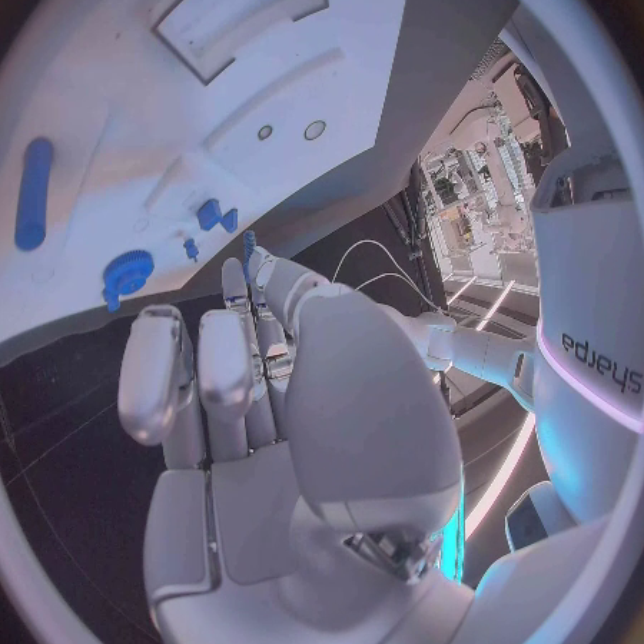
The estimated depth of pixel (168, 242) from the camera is 0.17 m.
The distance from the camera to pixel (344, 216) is 0.52 m.
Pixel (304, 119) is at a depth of 0.13 m.
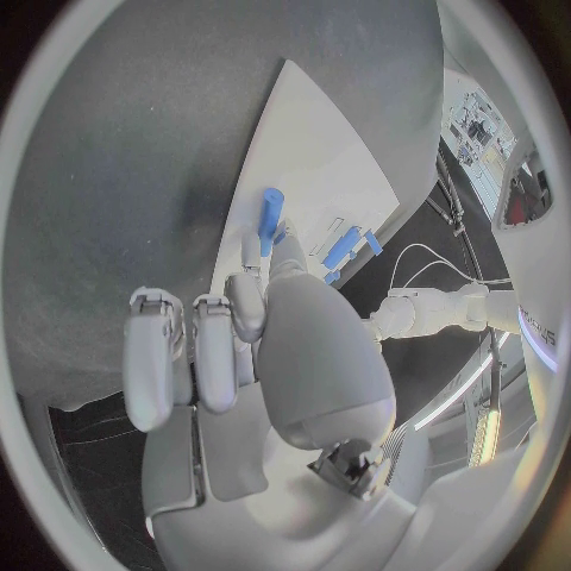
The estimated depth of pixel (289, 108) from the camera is 0.07 m.
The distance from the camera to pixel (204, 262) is 0.13 m.
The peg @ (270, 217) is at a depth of 0.11 m.
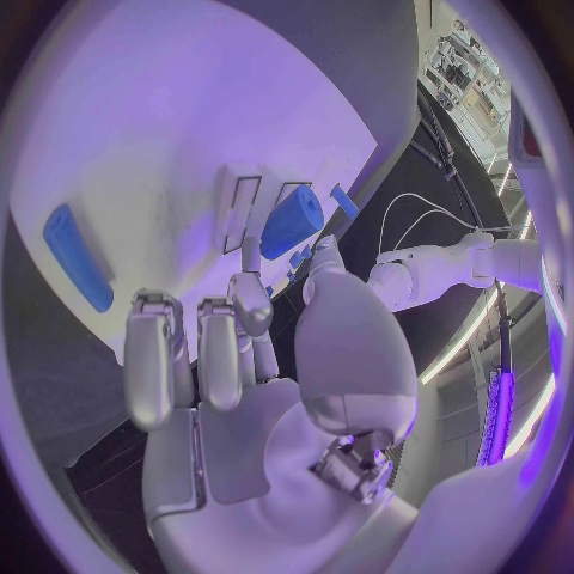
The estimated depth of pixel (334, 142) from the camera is 0.13 m.
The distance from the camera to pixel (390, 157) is 0.33 m.
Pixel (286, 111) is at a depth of 0.08 m.
